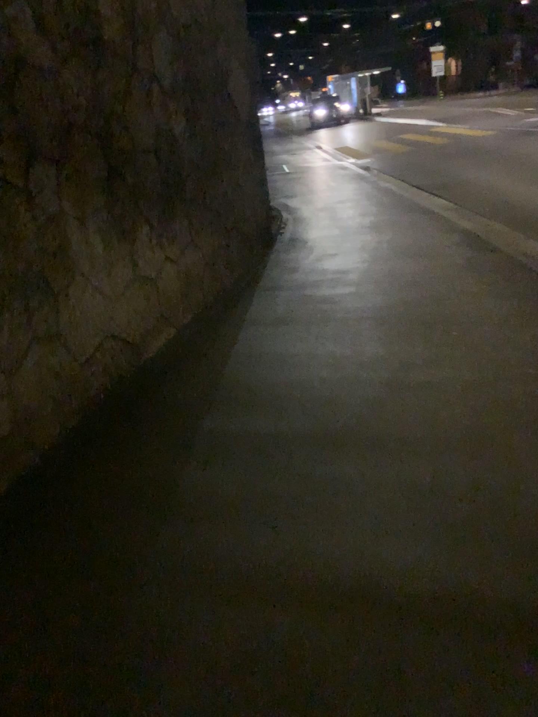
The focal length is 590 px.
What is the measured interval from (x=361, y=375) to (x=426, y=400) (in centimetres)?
44

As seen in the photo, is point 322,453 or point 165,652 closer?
point 165,652

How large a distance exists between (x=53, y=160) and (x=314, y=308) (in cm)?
213

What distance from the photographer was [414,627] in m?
1.73

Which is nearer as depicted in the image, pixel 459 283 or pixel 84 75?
pixel 84 75

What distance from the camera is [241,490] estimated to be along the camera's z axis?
2.44 meters

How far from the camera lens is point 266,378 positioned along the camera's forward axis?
134 inches

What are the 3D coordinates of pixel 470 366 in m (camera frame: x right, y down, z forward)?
(1.13, 0.09, 3.30)

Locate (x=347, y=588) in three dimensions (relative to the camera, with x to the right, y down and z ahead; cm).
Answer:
(26, 76, 189)

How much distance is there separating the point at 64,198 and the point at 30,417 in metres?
1.12

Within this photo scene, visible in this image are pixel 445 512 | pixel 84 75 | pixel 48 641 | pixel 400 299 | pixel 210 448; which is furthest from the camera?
pixel 400 299

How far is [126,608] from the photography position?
6.25 feet

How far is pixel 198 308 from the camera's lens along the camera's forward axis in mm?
4652

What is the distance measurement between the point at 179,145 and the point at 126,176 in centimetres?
89

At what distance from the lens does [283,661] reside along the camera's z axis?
1672 millimetres

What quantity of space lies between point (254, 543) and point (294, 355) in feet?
5.52

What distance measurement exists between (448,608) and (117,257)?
2632mm

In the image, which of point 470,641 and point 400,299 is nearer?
point 470,641

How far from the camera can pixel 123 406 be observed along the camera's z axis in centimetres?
326

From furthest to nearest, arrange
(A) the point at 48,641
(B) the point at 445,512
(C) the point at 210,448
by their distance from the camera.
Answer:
(C) the point at 210,448
(B) the point at 445,512
(A) the point at 48,641

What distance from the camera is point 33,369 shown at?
2807 millimetres

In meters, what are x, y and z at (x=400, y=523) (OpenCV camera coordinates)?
(0.48, 0.63, 2.15)

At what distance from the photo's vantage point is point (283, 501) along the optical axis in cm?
234
